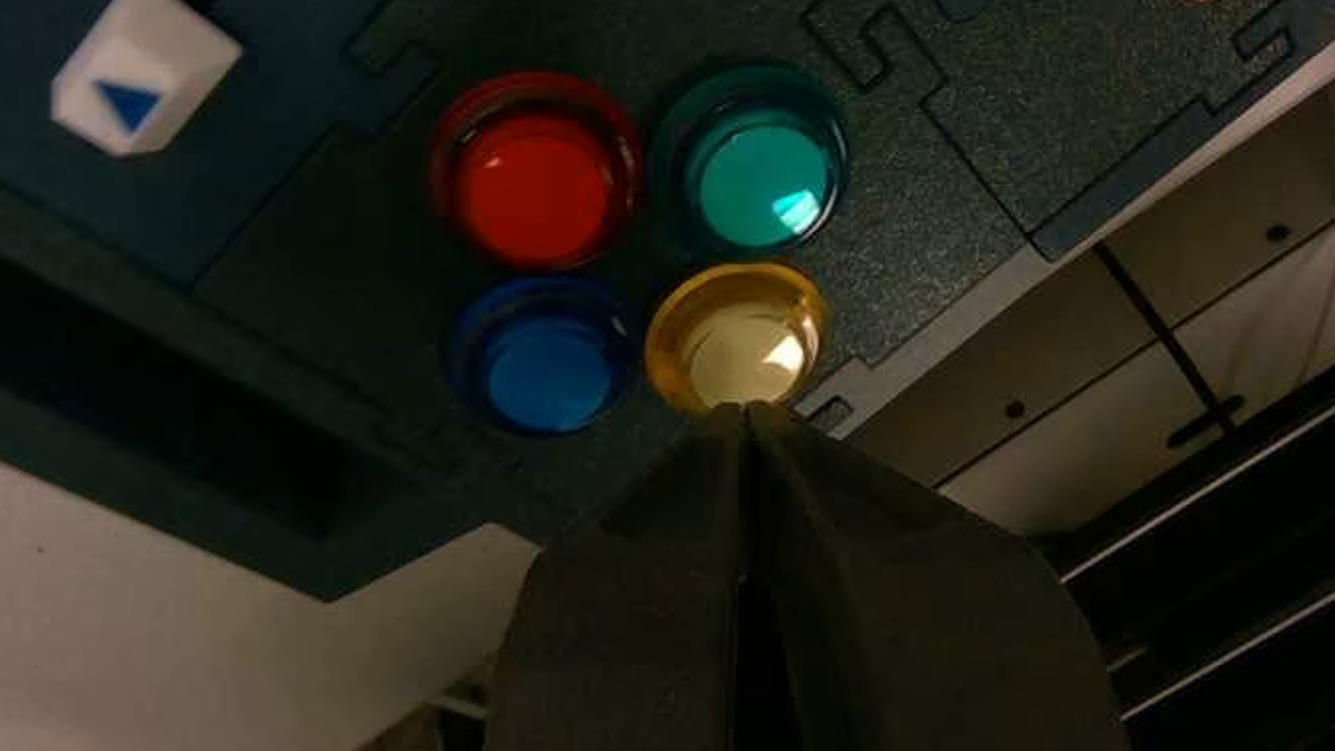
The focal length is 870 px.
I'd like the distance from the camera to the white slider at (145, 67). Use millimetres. ~100 mm
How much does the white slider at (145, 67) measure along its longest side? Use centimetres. ~2.0 cm
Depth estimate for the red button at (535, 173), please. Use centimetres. ~12.2 cm
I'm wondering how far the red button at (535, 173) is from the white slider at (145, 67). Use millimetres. ~48 mm
